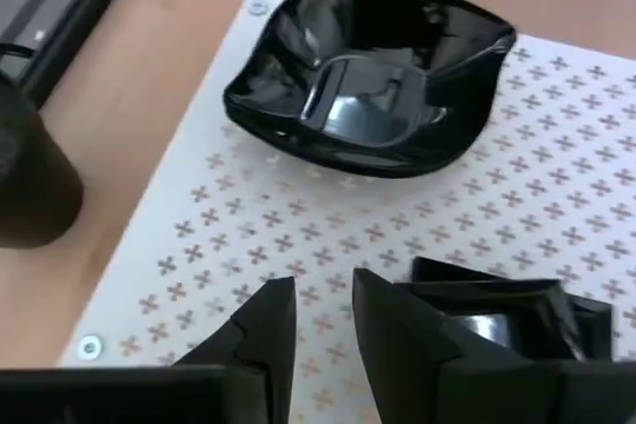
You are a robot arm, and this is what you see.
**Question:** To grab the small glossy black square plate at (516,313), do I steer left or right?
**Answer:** Right

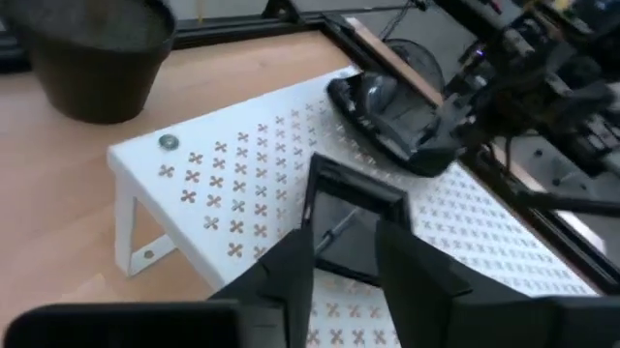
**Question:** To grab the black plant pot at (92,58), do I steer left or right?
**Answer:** Left

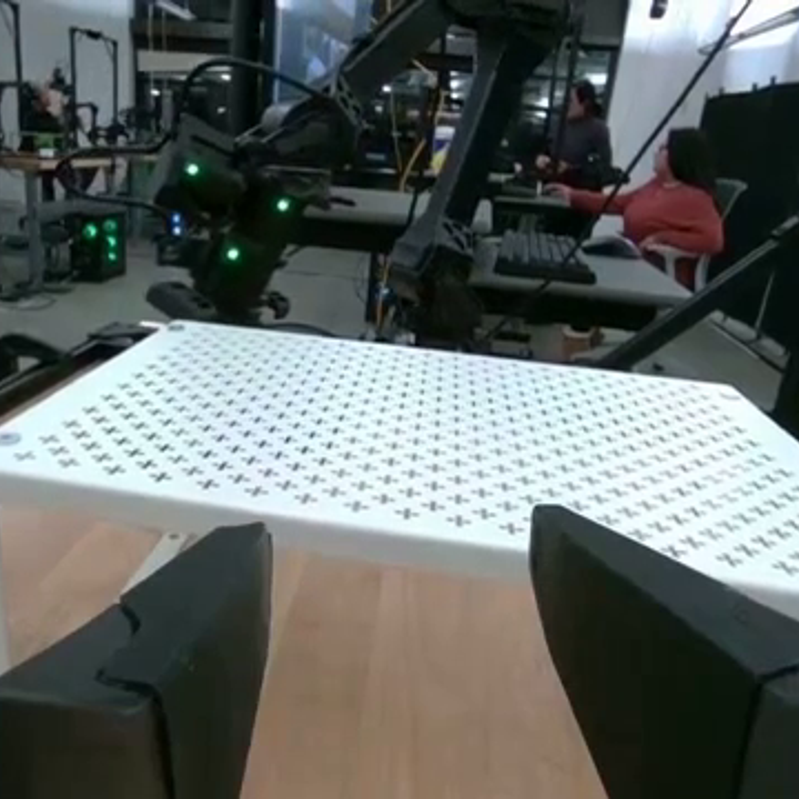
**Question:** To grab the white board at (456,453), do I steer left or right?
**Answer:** Right

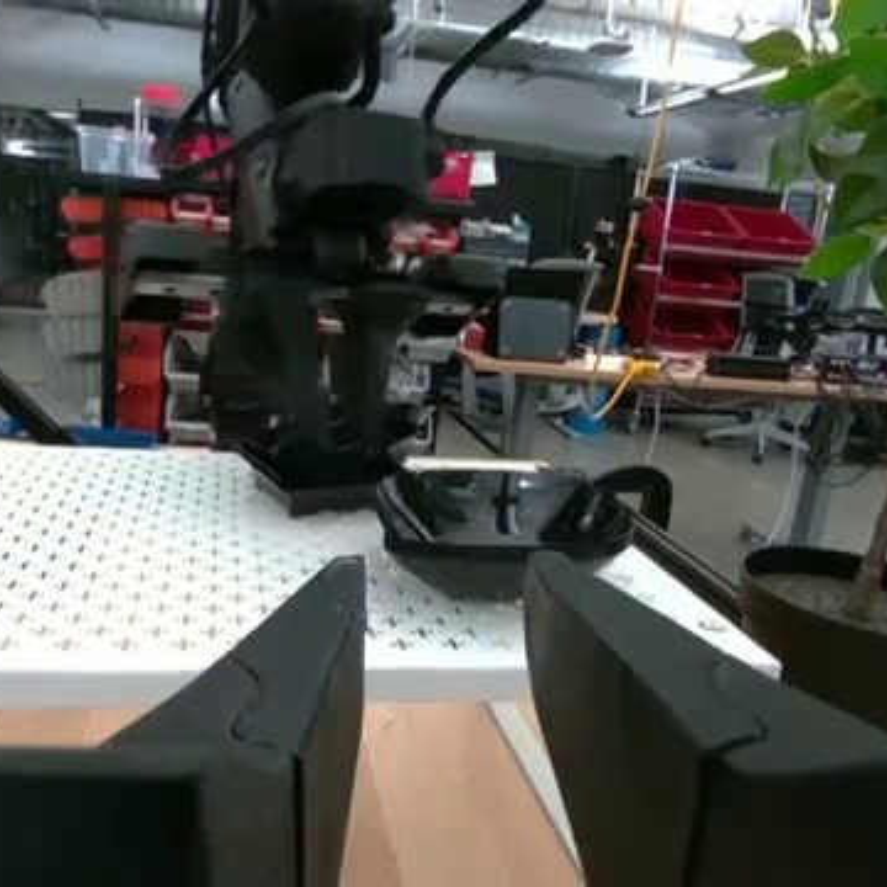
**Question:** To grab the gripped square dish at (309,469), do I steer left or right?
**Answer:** Left

